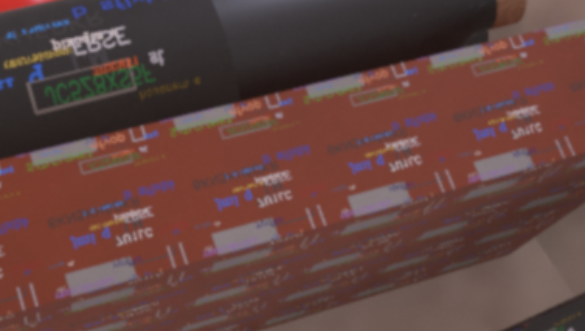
Weighing the point at (210, 285) against the point at (509, 291) for camera distance, the nearer is the point at (210, 285).
The point at (315, 282) sits 18 inches from the camera.
The scene depth at the point at (5, 84) is 15 inches.
